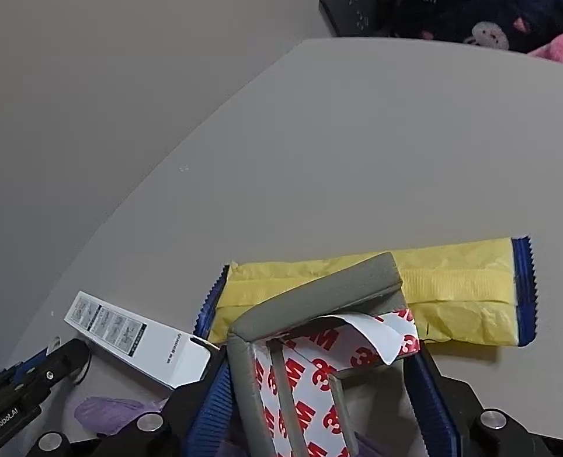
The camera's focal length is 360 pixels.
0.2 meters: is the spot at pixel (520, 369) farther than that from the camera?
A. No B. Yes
A.
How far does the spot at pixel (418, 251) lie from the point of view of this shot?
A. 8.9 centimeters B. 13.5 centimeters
B.
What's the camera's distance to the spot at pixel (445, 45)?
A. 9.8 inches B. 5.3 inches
A.
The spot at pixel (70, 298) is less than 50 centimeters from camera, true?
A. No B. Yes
B.
